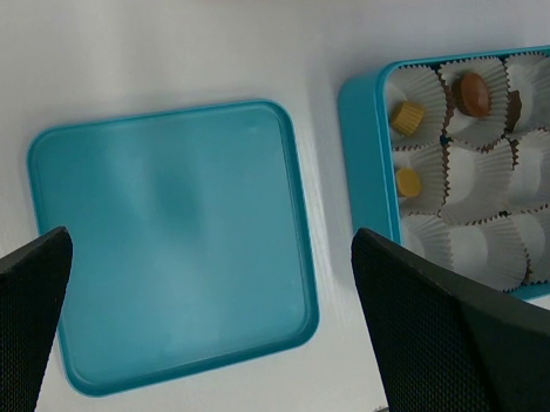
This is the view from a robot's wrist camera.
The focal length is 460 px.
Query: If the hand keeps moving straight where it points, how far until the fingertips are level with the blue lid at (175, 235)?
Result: 10.1 centimeters
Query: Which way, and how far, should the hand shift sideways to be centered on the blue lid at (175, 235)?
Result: 2.9 centimeters to the left
